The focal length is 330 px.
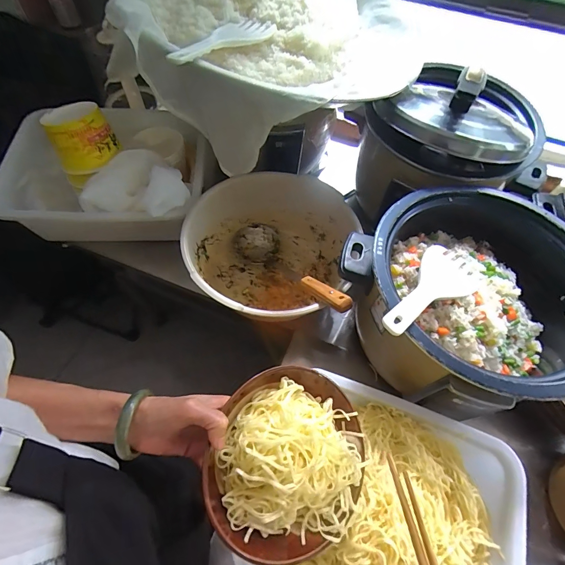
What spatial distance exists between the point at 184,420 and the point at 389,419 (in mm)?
311

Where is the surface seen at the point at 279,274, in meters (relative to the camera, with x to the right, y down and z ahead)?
(-0.006, -0.018, 0.716)

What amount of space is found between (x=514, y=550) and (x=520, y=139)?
0.60 m

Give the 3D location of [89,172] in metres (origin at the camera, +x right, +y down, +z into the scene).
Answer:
(-0.380, -0.216, 0.655)

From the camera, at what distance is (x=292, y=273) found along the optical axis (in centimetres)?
72.0

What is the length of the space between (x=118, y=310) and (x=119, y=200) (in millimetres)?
896

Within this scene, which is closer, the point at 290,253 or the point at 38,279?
the point at 290,253

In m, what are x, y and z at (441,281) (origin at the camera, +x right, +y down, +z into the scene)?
(0.227, -0.001, 0.478)

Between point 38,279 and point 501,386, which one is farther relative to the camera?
point 38,279

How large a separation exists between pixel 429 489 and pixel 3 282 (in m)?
1.53

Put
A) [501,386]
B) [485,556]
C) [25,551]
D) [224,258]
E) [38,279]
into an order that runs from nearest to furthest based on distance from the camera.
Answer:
[25,551] → [501,386] → [485,556] → [224,258] → [38,279]

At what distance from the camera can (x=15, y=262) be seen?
123.6cm

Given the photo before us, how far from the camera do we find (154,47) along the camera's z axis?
52.4 centimetres

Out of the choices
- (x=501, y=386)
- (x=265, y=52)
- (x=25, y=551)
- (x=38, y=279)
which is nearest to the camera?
(x=25, y=551)

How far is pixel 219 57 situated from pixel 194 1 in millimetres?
176

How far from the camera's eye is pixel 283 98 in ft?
1.70

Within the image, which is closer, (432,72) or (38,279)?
(432,72)

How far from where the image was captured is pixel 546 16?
729mm

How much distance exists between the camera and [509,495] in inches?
17.12

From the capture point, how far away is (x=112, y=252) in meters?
0.73

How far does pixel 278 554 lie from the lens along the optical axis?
0.33 meters

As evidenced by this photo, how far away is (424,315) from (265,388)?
25.3 centimetres

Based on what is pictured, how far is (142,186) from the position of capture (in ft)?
2.10
